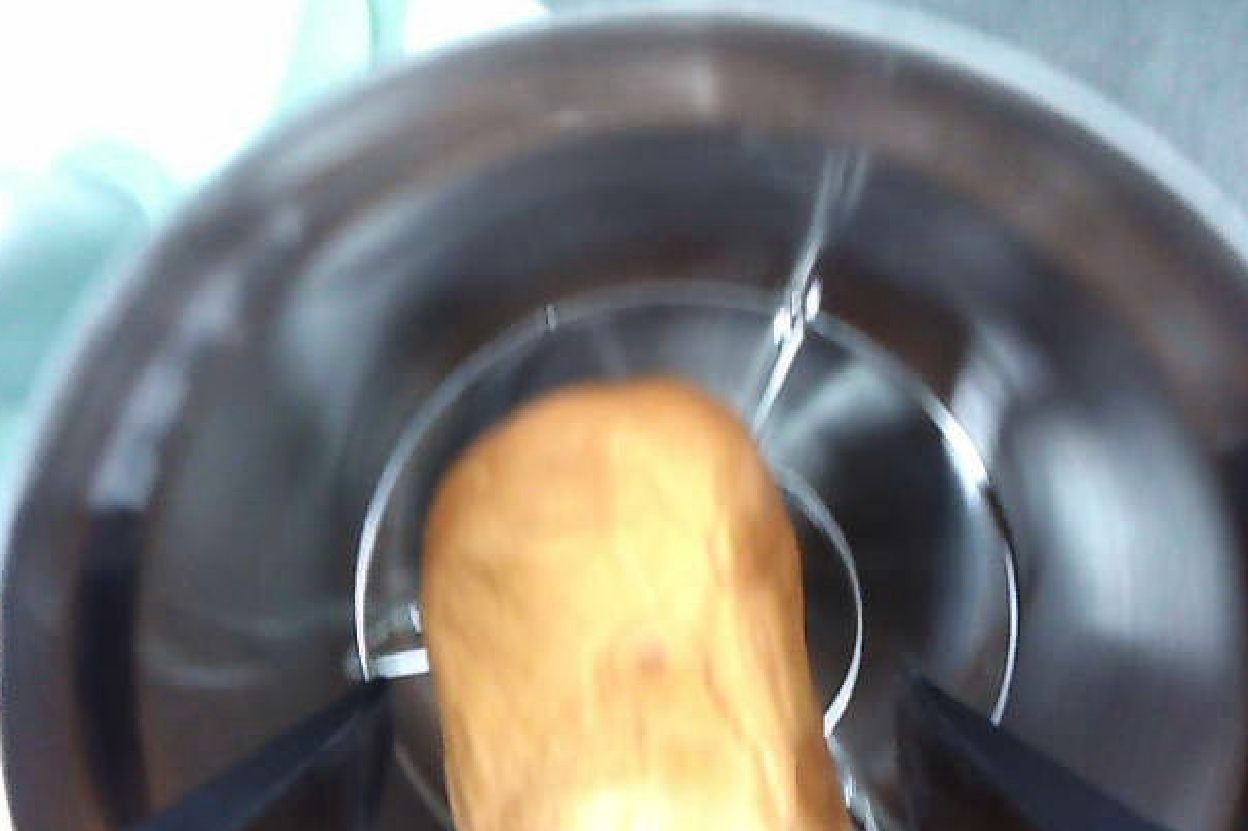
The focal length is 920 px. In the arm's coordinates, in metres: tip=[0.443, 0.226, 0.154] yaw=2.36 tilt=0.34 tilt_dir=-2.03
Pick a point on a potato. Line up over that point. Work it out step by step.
Potato: pixel (647, 805)
Going straight down, the gripper lands at: (650, 707)
Error right in the picture ≈ 0.001 m
Error up in the picture ≈ -0.004 m
Picture right, in the arm's axes = (cos(yaw), sin(yaw)) = (cos(2.36), sin(2.36)) = (-0.710, 0.704)
Picture up, in the arm's axes = (-sin(yaw), cos(yaw)) = (-0.704, -0.710)
Move = error right × picture right + error up × picture up = 0.001 × (-0.710, 0.704) + (-0.004) × (-0.704, -0.710) = (0.002, 0.004) m
New position = tip + move = (0.443, 0.226) + (0.002, 0.004) = (0.445, 0.230) m
Length of the move = √(0.002² + 0.004²) = 0.004 m
Lined up before moving (within 0.02 m)? 0.004 < 0.02, so yes
